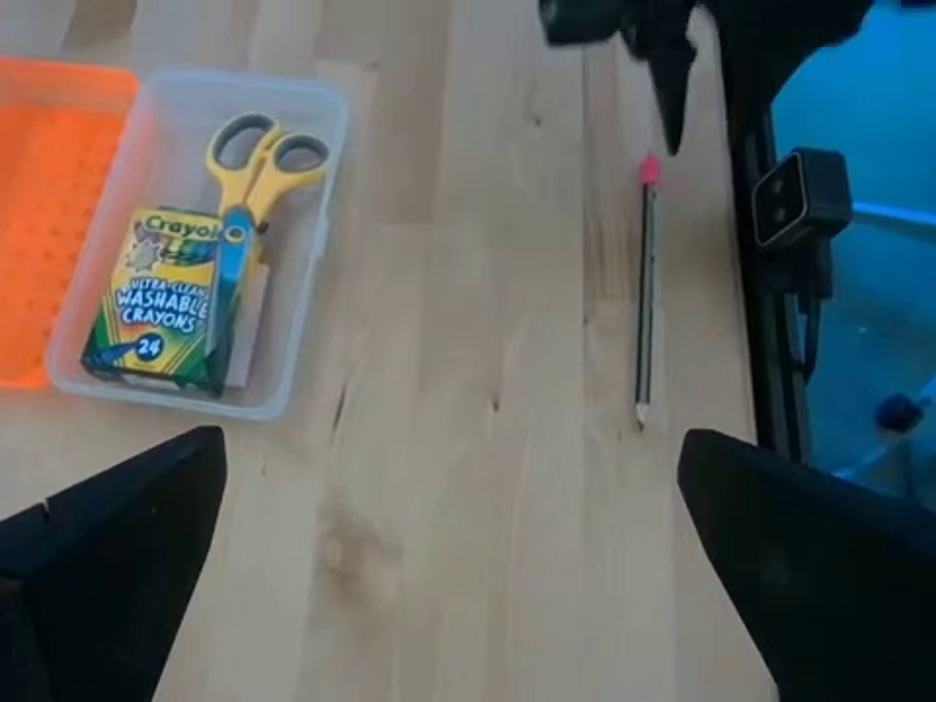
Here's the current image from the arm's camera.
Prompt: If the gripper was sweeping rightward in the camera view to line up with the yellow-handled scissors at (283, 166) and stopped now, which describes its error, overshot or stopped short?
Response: overshot

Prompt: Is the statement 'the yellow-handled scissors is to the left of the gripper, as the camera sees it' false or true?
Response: true

